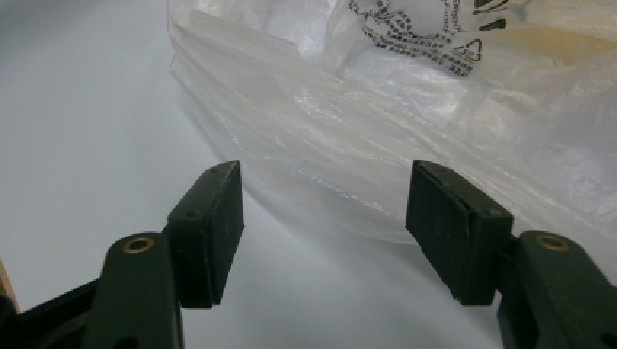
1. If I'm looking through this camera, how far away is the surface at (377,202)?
I'd say 15.9 centimetres.
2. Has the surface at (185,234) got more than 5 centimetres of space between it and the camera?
yes
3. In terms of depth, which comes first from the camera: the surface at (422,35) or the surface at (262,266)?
The surface at (262,266) is nearer.
